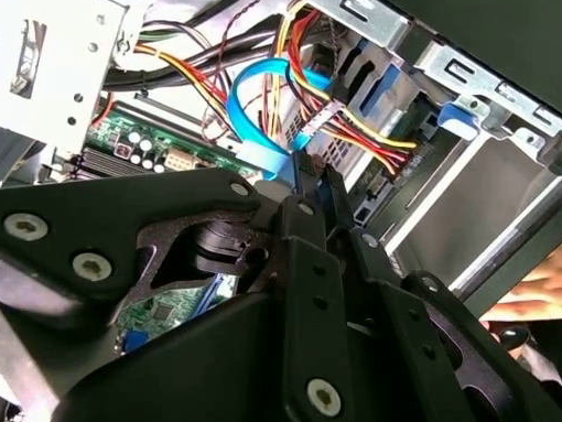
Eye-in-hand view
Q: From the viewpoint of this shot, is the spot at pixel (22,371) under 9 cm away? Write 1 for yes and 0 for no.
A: 1
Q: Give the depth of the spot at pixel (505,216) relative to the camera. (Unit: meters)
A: 0.239
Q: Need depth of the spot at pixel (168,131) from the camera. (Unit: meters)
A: 0.333
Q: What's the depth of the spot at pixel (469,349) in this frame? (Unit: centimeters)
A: 10.5
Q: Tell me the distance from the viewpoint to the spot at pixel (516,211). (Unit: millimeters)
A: 228
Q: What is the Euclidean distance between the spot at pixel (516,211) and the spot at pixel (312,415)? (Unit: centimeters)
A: 20.8
